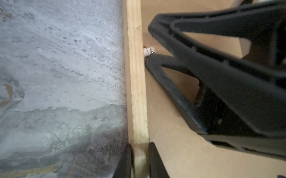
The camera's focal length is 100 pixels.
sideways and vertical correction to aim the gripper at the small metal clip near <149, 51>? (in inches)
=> 0.5 right; 3.0 up
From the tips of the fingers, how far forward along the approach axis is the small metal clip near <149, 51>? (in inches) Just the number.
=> 2.1
